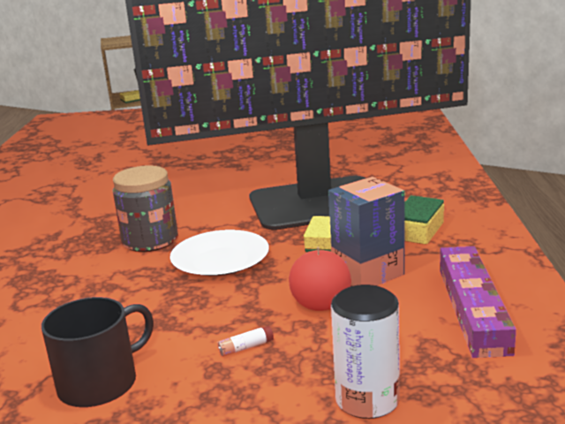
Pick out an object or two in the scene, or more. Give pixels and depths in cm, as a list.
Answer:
- mug (94, 357): 75.1 cm
- box (368, 230): 92.7 cm
- battery (245, 341): 84.2 cm
- monitor (294, 76): 114.6 cm

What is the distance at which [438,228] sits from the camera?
3.641ft

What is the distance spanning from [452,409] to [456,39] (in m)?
0.672

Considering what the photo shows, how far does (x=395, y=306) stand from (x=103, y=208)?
74.8cm

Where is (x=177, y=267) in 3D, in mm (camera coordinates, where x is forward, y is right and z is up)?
(1019, -149, -78)

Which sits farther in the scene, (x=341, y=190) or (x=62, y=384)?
(x=341, y=190)

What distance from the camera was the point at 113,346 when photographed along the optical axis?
762 mm

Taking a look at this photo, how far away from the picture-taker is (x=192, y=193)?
1.331 meters

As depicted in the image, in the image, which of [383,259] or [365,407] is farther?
[383,259]

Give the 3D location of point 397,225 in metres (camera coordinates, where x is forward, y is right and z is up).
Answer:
(0.953, 0.153, -0.018)

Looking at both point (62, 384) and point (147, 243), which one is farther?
point (147, 243)

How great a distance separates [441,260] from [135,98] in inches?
72.54

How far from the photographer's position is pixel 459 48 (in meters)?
1.185

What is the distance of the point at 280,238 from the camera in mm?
1124

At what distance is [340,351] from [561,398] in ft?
0.775

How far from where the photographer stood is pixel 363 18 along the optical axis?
1134 mm

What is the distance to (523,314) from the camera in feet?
2.875

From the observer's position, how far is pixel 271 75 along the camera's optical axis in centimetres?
113.8
